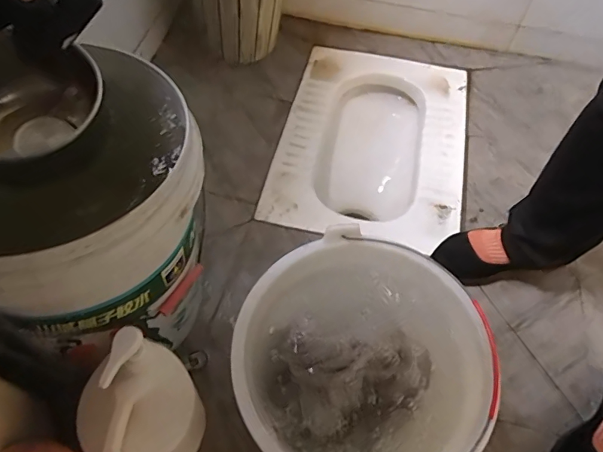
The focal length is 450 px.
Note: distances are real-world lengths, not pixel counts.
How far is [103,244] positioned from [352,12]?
3.240 feet

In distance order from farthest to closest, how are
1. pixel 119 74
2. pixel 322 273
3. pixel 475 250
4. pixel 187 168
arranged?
pixel 475 250 > pixel 322 273 > pixel 119 74 > pixel 187 168

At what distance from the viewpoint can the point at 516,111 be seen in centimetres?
106.0

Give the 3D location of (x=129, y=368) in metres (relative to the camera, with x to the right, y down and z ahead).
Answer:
(-0.192, 0.159, 0.504)

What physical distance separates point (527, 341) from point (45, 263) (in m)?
0.72

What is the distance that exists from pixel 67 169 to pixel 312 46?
2.687 feet

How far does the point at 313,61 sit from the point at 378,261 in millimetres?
706

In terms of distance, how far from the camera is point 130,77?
0.54 m

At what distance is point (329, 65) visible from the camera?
3.774ft

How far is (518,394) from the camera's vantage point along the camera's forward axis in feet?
2.32

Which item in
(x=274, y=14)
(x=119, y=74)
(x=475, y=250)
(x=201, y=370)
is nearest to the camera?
(x=119, y=74)

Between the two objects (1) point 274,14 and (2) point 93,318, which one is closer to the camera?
(2) point 93,318

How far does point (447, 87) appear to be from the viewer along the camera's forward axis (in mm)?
1113

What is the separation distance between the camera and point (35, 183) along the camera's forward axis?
0.49 meters

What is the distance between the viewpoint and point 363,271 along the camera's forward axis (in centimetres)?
61.9

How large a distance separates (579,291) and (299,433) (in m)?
0.59

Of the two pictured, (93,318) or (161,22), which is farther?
(161,22)

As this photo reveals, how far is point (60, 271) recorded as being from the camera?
39.0 centimetres

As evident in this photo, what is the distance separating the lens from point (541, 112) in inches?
41.54

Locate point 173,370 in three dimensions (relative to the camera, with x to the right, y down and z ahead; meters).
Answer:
(-0.149, 0.169, 0.526)

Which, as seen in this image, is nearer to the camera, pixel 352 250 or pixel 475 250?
pixel 352 250

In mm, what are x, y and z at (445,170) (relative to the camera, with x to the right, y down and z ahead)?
(309, -120, 971)

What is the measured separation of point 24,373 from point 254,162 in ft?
1.81
